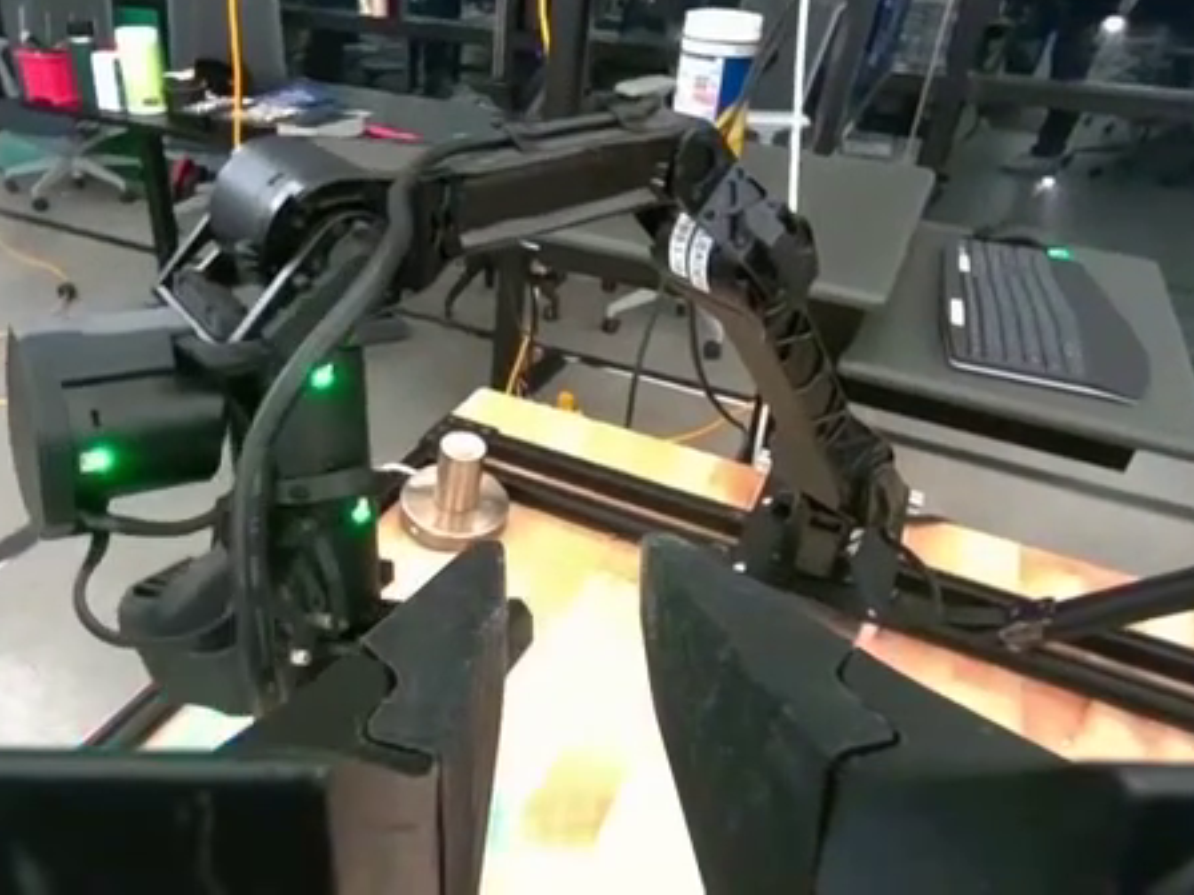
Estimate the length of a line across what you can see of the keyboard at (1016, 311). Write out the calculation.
Real size ≈ 21.9 cm
Opposite edges: (942, 299), (1131, 332)
Size in pixels = √((1131 - 942)² + (332 - 299)²) = 192 px
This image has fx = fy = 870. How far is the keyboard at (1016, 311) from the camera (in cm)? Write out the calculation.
Depth = focal length · real size / size in pixels = 870 · 21.9 / 192 = 99.2 cm
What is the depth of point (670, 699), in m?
0.092
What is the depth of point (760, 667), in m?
0.070
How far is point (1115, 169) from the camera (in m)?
3.136
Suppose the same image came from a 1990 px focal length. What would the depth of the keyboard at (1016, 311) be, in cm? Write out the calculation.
Depth = focal length · real size / size in pixels = 1990 · 21.9 / 192 = 227.0 cm
